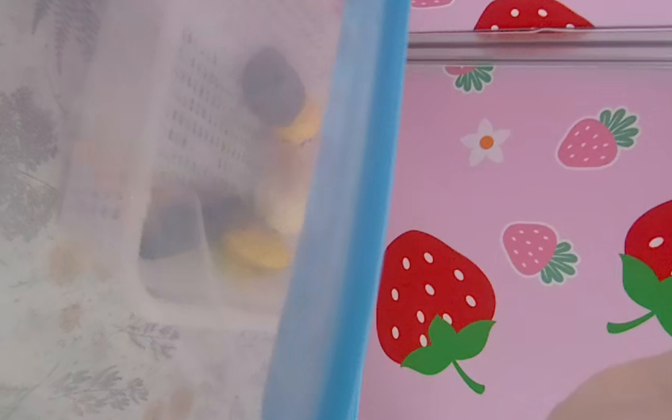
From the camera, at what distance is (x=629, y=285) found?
2.193 ft

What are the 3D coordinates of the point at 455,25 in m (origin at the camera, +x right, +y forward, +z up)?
(0.161, 0.776, 0.235)

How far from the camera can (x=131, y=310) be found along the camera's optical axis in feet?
1.423

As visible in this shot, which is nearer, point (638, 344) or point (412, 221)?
point (638, 344)

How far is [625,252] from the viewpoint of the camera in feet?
2.223

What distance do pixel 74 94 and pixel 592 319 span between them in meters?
0.622

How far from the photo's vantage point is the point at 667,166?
0.681 metres

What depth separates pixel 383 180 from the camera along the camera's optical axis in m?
0.105

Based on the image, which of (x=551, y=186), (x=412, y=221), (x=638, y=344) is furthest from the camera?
(x=412, y=221)

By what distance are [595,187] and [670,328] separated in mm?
179

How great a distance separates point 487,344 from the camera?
710 millimetres

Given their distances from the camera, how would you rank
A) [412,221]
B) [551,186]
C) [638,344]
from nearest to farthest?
[638,344] < [551,186] < [412,221]

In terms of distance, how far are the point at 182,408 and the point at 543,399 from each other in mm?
448

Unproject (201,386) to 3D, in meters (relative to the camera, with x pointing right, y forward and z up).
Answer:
(-0.142, 0.534, -0.173)

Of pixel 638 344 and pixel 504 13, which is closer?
pixel 638 344

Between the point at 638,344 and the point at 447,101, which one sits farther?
the point at 447,101

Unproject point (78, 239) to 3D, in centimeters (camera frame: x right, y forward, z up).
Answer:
(-19.0, 37.9, -2.1)

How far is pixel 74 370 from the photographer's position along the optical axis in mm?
384

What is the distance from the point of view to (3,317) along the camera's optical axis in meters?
0.327

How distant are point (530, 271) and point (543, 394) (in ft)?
0.481

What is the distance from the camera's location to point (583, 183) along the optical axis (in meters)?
0.710

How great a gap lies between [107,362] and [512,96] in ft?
2.004

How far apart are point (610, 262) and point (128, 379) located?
0.576 m
